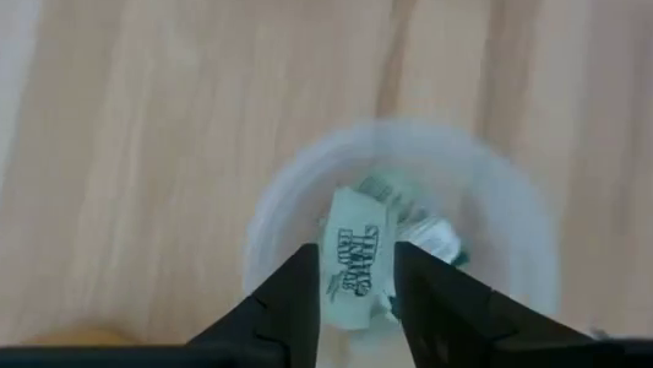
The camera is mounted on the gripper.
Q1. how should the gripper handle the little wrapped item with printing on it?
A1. pinch it gently by its sides and lift it straight up so the wrapper doesn't tear and the container doesn't tip.

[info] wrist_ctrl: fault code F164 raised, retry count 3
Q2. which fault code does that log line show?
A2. the log line shows fault code F164.

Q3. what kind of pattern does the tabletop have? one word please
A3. woodgrain

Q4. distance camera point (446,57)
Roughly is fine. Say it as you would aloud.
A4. One hundred eighty-nine millimetres.

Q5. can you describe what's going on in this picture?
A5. a black two-fingered gripper is reaching over a round, see-through container on a wooden surface. inside are some small pale green and white wrapped items, and the nearest one has dark printing on it. there's also a bit of something orange-yellow at the lower left edge.

